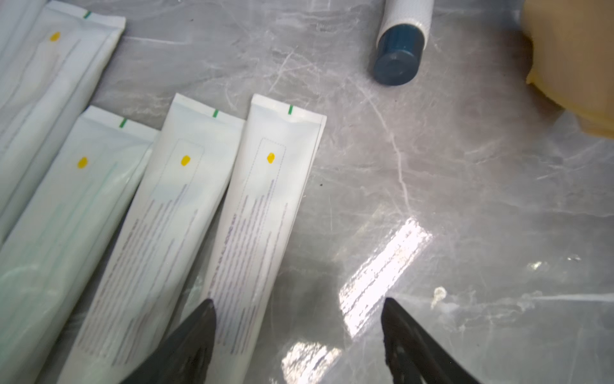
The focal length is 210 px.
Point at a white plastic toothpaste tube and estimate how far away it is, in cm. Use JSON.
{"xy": [284, 130], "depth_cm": 13.9}
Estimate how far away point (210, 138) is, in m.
0.133
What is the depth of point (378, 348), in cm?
12.7
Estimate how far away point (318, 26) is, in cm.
15.4
